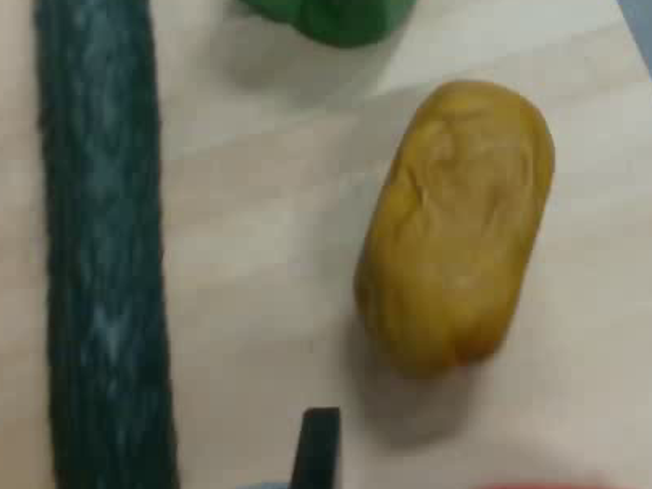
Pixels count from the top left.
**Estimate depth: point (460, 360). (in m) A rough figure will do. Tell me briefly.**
Seen from the camera, point (460, 360) lies at a depth of 0.28 m.

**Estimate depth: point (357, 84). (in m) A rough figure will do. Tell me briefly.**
Seen from the camera, point (357, 84) lies at a depth of 0.35 m.

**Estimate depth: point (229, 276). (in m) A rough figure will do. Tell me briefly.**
Seen from the camera, point (229, 276) lies at a depth of 0.33 m.

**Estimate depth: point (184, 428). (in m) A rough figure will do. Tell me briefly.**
Seen from the camera, point (184, 428) lies at a depth of 0.32 m.

